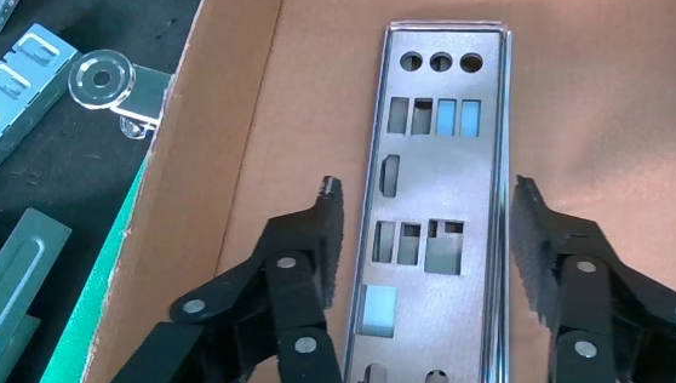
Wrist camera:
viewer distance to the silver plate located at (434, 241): 0.19m
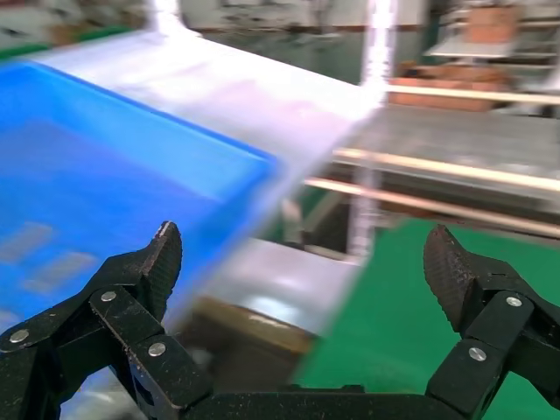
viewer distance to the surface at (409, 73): 1.91m
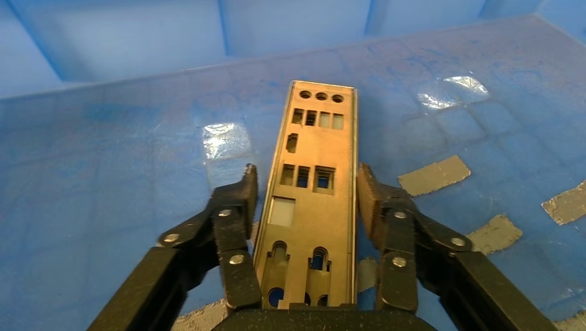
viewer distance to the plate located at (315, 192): 0.16m
